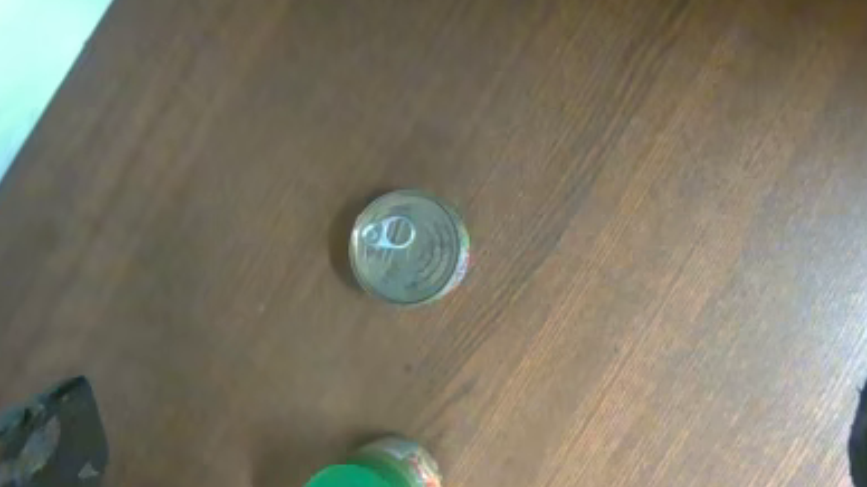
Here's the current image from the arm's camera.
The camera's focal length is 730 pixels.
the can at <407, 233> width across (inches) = 3.1
